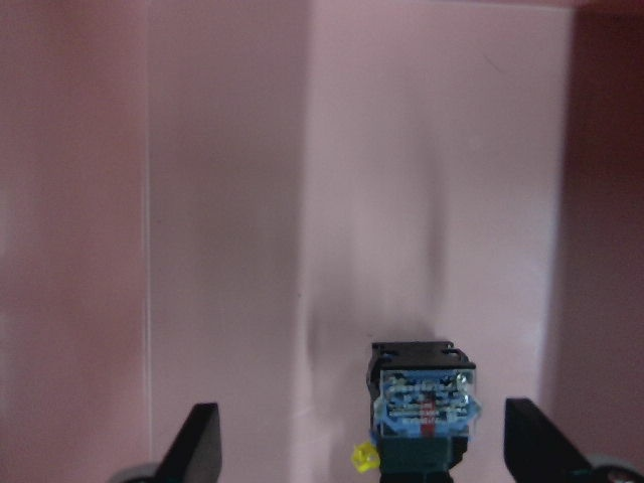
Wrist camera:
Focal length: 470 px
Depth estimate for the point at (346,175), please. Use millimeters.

About 172 mm

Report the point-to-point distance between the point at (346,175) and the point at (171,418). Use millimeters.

About 116 mm

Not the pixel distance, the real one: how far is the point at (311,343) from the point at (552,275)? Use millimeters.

About 96 mm

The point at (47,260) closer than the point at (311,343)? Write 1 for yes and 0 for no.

1

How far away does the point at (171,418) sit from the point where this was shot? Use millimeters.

About 183 mm

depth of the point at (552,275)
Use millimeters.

About 178 mm

